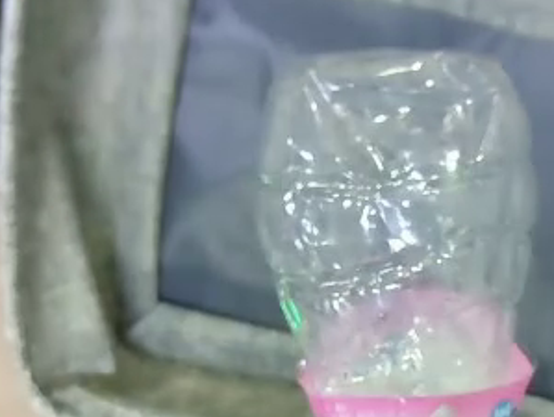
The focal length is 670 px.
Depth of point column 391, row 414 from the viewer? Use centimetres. 10.1 cm
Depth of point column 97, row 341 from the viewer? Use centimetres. 29.8 cm
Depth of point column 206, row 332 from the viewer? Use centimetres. 32.2 cm
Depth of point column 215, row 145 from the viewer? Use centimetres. 29.7 cm
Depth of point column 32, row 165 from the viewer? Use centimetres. 24.9 cm
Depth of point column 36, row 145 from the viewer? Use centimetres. 25.0 cm
